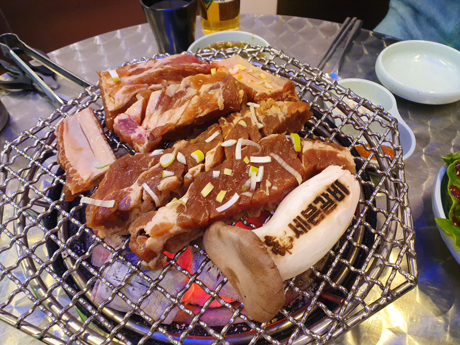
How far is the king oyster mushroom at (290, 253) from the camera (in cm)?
24.3
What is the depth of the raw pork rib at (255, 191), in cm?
27.0
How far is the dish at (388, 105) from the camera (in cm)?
36.5
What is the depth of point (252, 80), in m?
0.327
